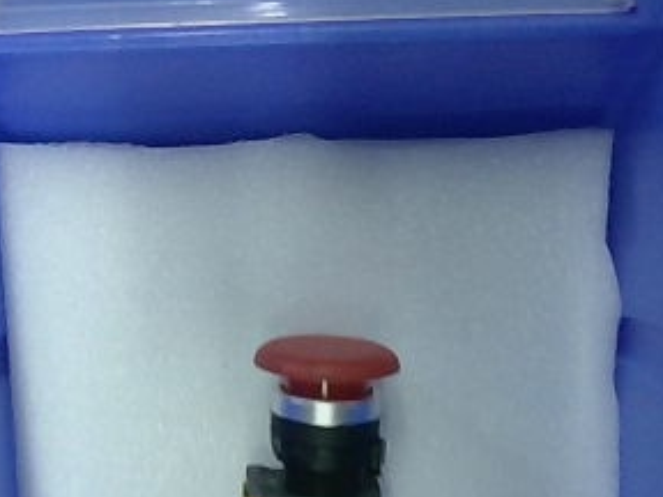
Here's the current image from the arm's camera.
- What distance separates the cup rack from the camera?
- I can't answer that: there isn't a cup rack in the photo.
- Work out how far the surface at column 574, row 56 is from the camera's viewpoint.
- 0.269 metres.
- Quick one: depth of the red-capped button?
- 0.272 metres.
